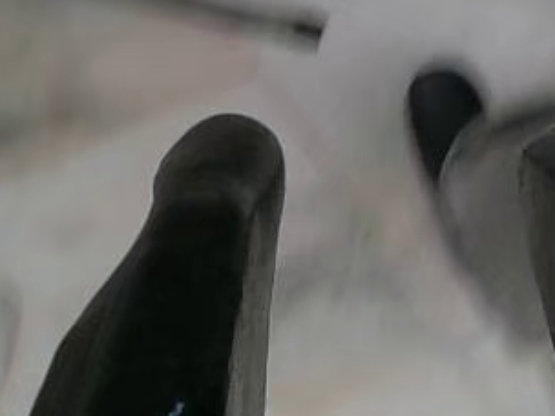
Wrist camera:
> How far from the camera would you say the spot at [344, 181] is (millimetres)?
604 millimetres.
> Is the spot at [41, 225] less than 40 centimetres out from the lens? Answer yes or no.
No.
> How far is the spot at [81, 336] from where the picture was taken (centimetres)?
7.1 centimetres.
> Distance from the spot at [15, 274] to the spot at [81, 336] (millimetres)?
627 millimetres.
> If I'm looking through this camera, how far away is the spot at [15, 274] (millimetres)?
661 millimetres.
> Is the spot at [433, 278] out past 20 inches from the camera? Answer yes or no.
Yes.
